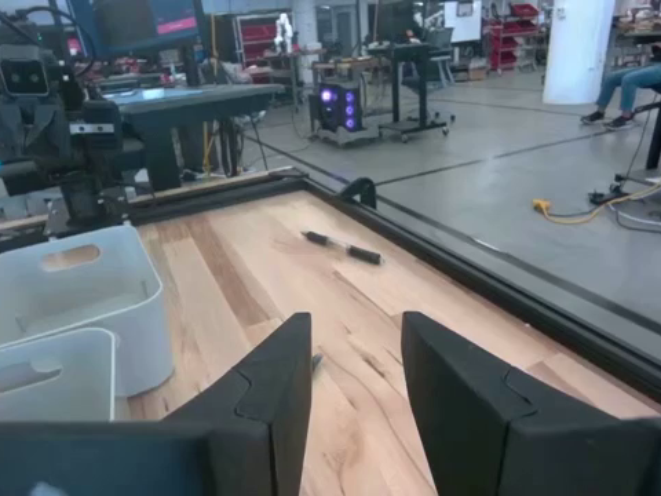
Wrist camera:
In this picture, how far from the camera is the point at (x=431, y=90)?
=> ~6.29 m.
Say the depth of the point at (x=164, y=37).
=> ~1.02 m.
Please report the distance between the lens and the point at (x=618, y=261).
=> ~2.28 m.
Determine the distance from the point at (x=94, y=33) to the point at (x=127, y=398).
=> ~1.04 m.
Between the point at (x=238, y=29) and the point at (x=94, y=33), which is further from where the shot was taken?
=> The point at (x=238, y=29).
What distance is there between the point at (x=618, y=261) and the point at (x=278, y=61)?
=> ~4.46 m.
